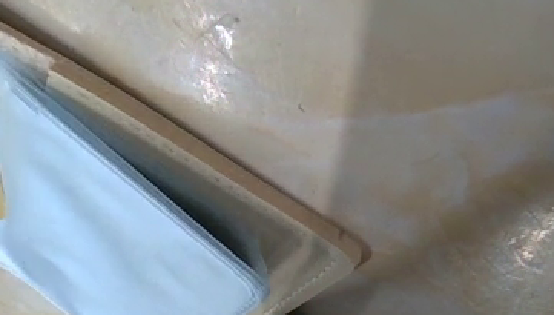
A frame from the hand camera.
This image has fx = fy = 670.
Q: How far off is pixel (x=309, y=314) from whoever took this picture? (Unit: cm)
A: Its depth is about 13.8 centimeters.
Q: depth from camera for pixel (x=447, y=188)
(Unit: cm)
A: Roughly 9.1 centimeters from the viewpoint.
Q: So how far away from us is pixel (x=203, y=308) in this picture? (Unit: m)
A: Roughly 0.137 meters from the viewpoint.
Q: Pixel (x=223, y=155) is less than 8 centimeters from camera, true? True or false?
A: False.
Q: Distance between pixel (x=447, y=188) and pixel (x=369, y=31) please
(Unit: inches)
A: Around 1.0 inches.
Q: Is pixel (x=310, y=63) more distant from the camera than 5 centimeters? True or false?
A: True.
